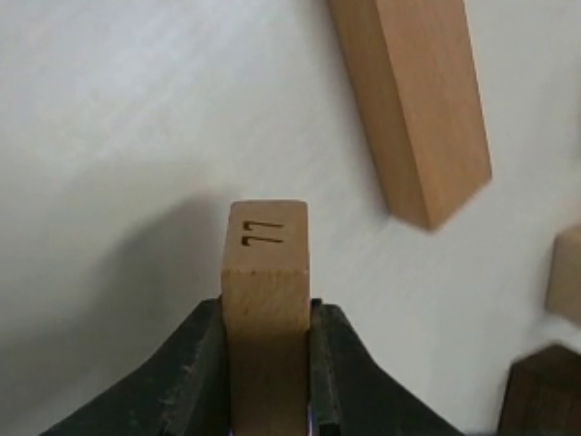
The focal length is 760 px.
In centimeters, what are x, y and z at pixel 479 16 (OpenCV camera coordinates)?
(4.7, -5.0, 18.7)

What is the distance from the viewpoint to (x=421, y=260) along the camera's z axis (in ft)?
0.668

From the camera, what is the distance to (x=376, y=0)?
0.146 meters

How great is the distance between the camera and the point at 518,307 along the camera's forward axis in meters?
0.246

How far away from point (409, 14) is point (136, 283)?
0.249ft

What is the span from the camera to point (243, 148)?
153mm

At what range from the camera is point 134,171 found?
138mm

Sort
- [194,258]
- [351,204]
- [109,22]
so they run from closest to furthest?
[109,22] → [194,258] → [351,204]

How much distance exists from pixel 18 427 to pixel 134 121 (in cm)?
6.0

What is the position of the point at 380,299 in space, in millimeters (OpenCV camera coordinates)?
(23, 21, 197)

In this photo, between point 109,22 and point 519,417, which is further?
point 519,417

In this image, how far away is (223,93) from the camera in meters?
0.145

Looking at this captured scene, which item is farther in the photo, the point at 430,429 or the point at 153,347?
the point at 153,347

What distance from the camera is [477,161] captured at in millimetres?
183

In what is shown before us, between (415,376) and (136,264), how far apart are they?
0.350 ft

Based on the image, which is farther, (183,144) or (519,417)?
(519,417)

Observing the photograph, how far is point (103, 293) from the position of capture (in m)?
0.142

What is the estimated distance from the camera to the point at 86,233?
0.136 meters

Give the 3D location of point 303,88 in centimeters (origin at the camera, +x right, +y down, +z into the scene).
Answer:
(0.3, -2.7, 15.8)

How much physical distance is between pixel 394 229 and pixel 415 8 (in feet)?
0.195

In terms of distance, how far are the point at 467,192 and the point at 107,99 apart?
9.3 cm

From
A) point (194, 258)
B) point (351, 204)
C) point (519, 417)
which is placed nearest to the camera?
point (194, 258)

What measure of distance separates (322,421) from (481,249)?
0.145 m
